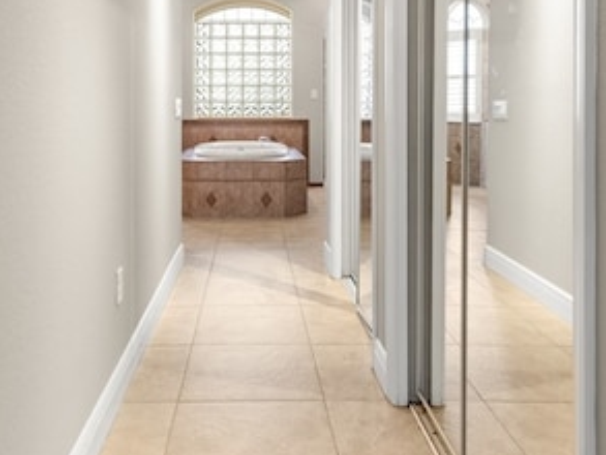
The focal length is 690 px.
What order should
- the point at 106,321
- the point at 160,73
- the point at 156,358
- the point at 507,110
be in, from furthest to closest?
the point at 160,73
the point at 156,358
the point at 106,321
the point at 507,110

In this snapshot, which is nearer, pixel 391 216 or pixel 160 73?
pixel 391 216

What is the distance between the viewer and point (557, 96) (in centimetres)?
128

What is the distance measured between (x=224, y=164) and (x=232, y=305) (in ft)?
9.25

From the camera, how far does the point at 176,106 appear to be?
391 centimetres

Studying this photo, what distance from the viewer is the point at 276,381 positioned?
2.48 metres

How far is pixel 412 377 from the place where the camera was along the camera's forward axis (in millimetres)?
2309

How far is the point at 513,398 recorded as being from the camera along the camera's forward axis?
157 cm

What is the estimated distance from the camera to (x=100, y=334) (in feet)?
6.56

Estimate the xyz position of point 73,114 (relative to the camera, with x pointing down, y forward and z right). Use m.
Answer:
(-0.28, 1.67, -0.58)

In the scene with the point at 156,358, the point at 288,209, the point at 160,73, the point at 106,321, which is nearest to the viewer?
the point at 106,321

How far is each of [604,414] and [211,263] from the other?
3.42 meters

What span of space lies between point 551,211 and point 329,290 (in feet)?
8.09

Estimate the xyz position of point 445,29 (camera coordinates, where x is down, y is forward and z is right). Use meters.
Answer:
(-0.57, 1.96, 0.41)

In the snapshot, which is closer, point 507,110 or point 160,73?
point 507,110

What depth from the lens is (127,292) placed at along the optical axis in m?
2.44

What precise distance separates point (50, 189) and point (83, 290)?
39cm

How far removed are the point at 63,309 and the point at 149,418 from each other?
2.25 feet

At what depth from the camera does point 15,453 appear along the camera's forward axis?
4.24 ft

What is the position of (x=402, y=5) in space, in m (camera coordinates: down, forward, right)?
(-0.72, 2.19, 0.32)

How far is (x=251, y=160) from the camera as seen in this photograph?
607 cm

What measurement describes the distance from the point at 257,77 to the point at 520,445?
807 cm
